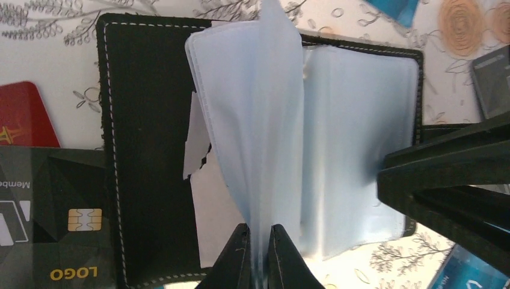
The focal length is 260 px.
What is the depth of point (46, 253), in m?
0.095
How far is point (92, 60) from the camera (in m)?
0.099
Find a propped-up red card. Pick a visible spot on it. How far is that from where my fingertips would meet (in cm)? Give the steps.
Where the fingertips would meet: pixel (261, 238), depth ≈ 9.5 cm
Propped-up red card: pixel (27, 130), depth ≈ 9.4 cm
Ahead = object depth - fingertip depth = 9.4 - 9.5 = -0.1 cm
Right of the fingertips ≈ -8.5 cm
Down from the fingertips ≈ -3.9 cm
Straight-line distance = √(ahead² + right² + down²) = √((-0.1)² + (-8.5)² + (-3.9)²) = 9.4 cm
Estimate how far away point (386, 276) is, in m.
0.150
